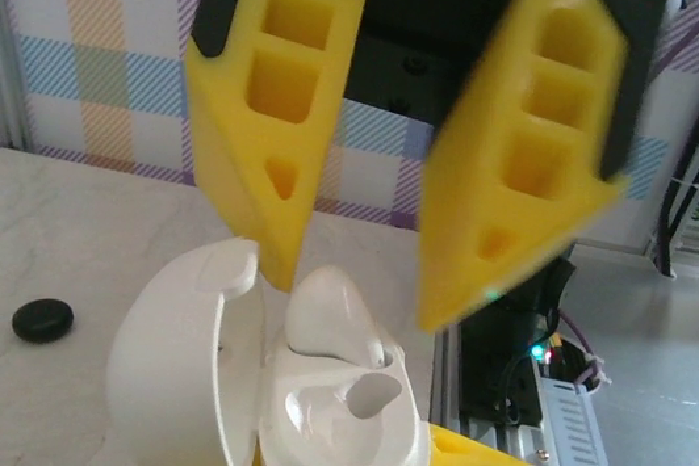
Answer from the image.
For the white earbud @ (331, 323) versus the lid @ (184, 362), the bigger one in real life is the lid.
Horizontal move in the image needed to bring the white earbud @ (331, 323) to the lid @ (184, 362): left.
